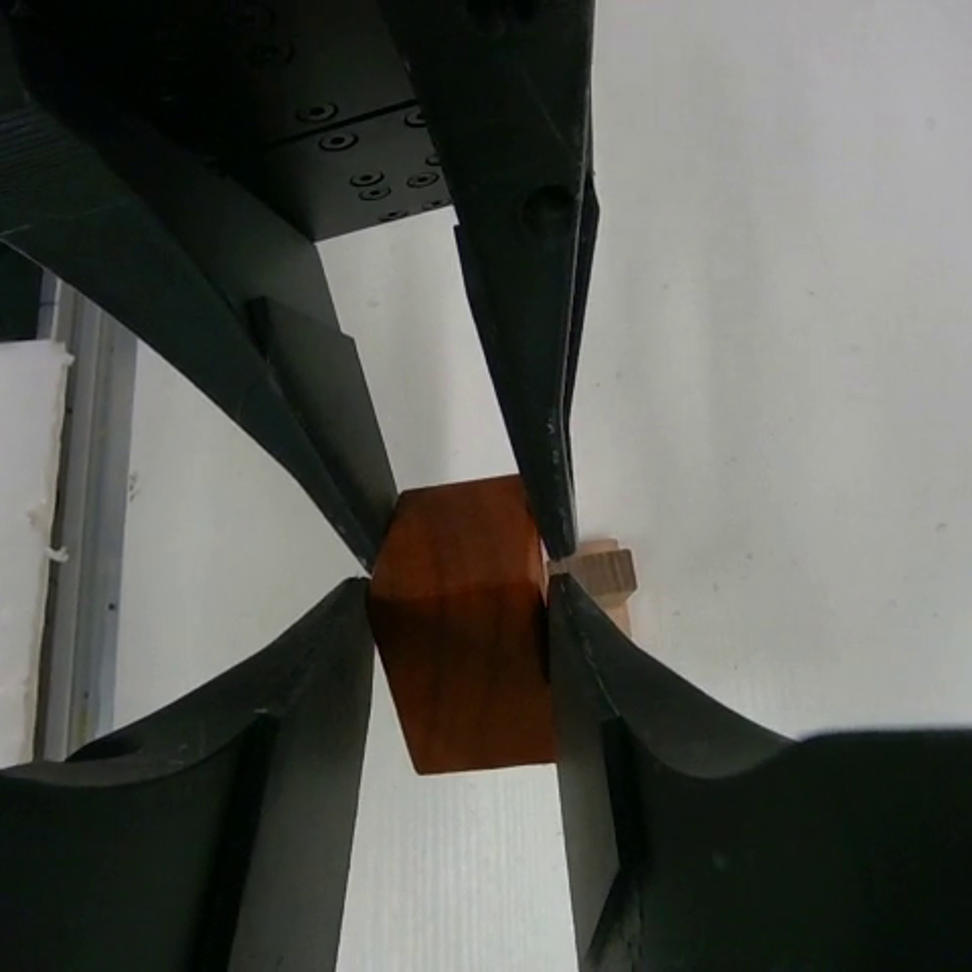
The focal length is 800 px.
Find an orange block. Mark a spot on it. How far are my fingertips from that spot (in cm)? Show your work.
Where the fingertips would meet: pixel (462, 595), depth ≈ 14.9 cm
Orange block: pixel (456, 592), depth ≈ 13.7 cm
Ahead = object depth - fingertip depth = 13.7 - 14.9 = -1.2 cm
Right of the fingertips ≈ -0.1 cm
Down from the fingertips ≈ -0.2 cm
Straight-line distance = sqrt(ahead^2 + right^2 + down^2) = sqrt((-1.2)^2 + (-0.1)^2 + (-0.2)^2) = 1.2 cm
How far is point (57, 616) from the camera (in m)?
0.354
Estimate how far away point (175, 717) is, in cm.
8.4
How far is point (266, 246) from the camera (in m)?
0.141
